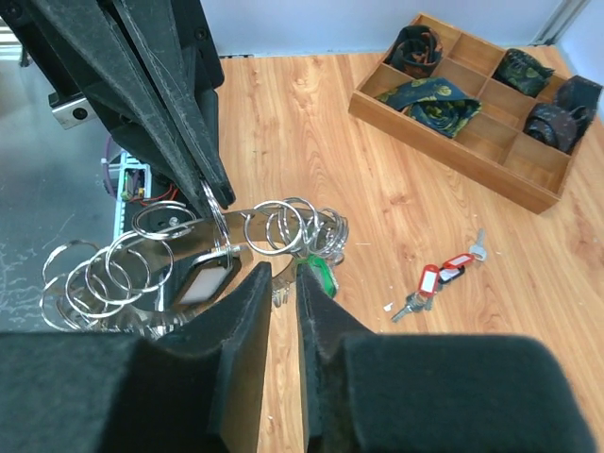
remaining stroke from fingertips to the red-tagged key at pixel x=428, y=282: 0.18 meters
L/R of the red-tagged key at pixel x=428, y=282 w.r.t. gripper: Right
